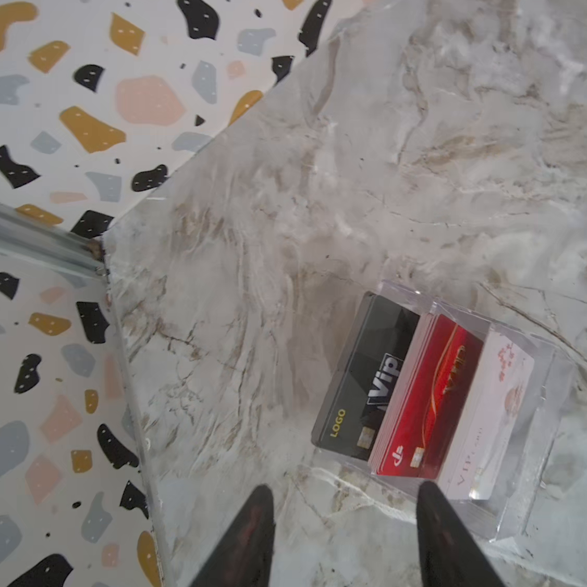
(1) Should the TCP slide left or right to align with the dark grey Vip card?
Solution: Right.
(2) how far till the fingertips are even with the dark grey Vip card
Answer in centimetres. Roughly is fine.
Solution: 11 cm.
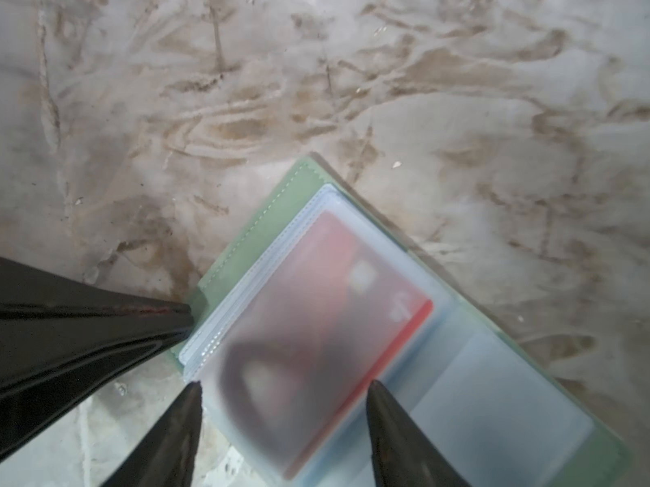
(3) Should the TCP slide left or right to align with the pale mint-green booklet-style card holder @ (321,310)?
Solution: Right.
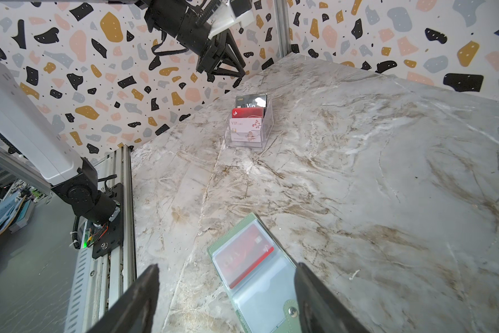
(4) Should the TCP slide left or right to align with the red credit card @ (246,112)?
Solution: Right.
